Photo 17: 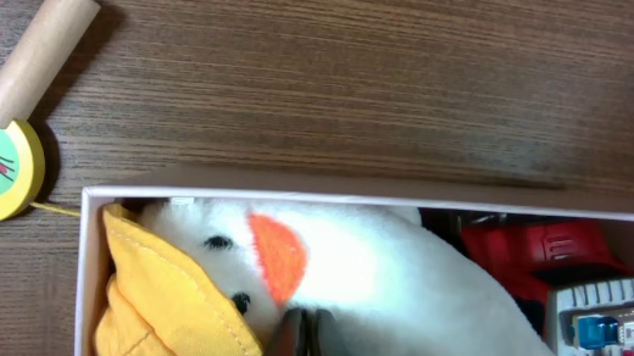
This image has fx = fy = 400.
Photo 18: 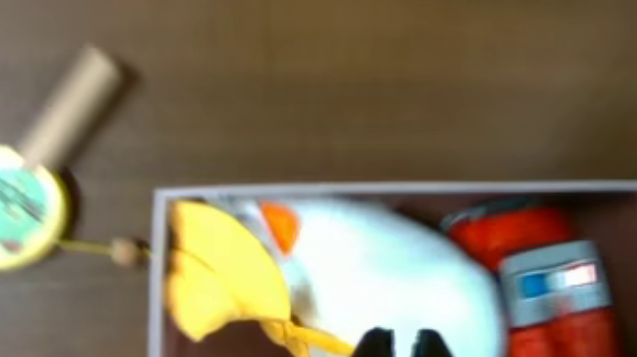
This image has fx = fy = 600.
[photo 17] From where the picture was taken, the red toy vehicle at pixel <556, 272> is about 0.129 m away.
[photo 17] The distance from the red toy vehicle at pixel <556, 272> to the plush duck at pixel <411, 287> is 0.068 m.
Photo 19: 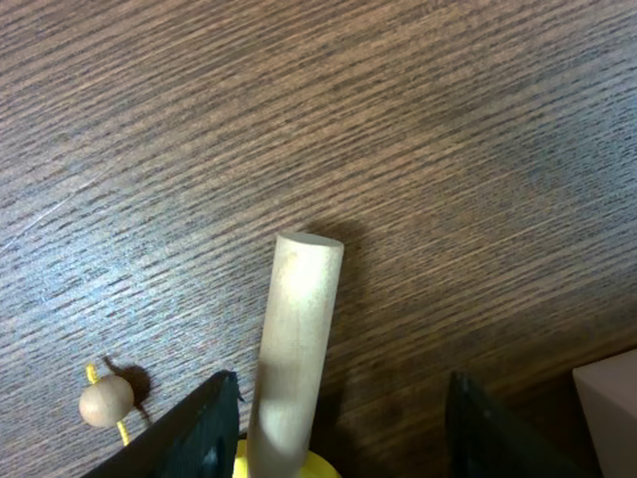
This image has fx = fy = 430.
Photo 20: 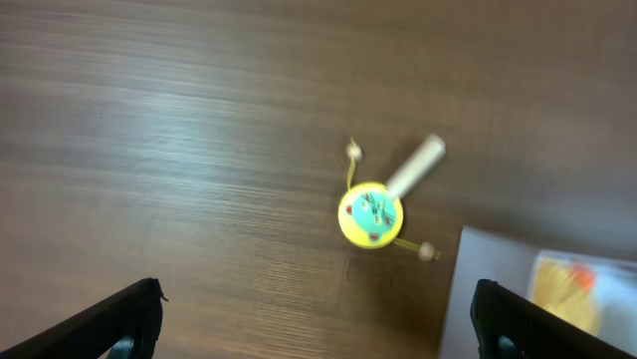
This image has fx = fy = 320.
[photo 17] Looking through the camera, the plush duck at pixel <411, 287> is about 0.092 m away.
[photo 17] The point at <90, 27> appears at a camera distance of 0.159 m.
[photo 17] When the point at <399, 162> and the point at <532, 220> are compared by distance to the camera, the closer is the point at <532, 220>.
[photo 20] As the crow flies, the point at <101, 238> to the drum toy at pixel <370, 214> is 0.226 m.
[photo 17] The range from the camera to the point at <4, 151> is 0.148 m.
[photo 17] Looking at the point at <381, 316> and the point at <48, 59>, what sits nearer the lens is the point at <381, 316>.
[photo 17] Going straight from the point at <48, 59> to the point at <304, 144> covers 0.102 m.
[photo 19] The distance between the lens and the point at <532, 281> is 0.107 m.
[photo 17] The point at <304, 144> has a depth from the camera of 0.175 m.
